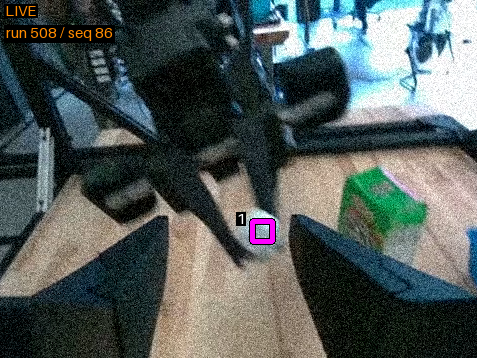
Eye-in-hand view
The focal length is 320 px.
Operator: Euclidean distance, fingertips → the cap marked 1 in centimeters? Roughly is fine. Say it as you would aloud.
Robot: five centimetres
